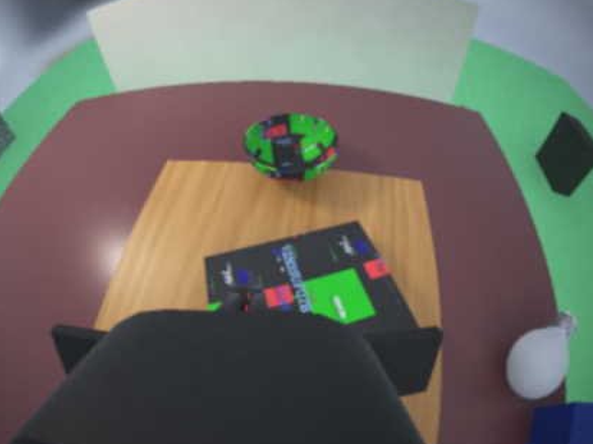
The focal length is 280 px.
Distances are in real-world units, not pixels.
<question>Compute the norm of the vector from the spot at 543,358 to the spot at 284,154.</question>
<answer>29.3 cm</answer>
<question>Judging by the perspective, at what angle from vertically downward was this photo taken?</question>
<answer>35°</answer>
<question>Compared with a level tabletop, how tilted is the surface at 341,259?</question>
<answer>11°</answer>
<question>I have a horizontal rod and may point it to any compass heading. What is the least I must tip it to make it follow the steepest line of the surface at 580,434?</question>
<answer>0°</answer>
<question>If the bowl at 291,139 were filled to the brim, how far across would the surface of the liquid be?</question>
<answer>8.4 cm</answer>
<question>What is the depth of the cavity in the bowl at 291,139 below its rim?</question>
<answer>3.4 cm</answer>
